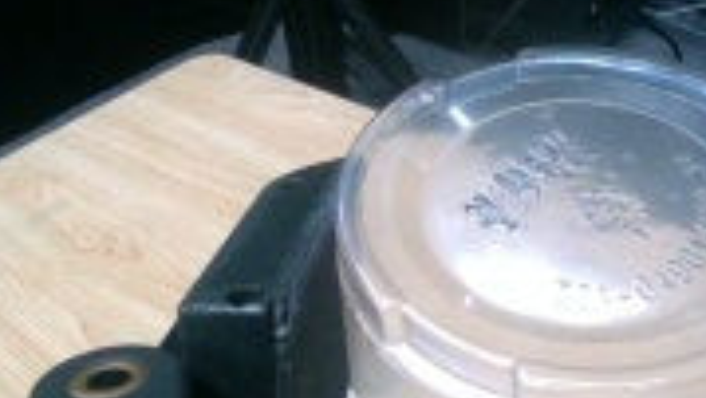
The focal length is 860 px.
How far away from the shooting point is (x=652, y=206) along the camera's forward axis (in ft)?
0.278

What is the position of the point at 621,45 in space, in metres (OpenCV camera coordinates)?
(0.611, -0.351, 1.884)

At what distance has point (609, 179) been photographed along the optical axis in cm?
8.8

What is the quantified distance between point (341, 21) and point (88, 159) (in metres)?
1.151

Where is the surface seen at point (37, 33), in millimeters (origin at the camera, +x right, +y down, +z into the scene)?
(-551, -295, 1614)

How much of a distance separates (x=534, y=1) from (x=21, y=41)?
92.1cm

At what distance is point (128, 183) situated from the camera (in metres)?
0.576

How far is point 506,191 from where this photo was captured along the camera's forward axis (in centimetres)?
9.0

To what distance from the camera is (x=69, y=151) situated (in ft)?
2.003

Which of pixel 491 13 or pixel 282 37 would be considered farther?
pixel 282 37

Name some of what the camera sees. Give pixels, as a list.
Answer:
- single clear cup [573,368]

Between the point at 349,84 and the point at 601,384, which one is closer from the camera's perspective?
the point at 601,384

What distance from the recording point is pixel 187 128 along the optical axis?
622mm

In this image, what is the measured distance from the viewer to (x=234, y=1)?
1883 mm

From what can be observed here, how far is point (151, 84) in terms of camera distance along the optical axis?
0.679m

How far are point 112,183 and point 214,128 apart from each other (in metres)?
0.081

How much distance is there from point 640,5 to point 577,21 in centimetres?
30.2
